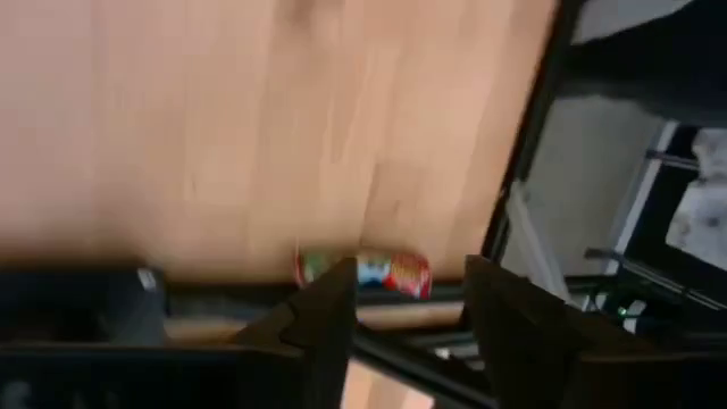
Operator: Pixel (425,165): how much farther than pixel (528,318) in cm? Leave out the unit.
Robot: 26.4
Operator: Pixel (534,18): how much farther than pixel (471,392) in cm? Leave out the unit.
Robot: 10.2
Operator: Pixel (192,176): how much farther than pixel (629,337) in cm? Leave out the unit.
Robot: 18.9
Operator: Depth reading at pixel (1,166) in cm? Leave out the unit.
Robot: 20.6
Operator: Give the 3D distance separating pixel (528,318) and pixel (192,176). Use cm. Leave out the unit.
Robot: 23.9
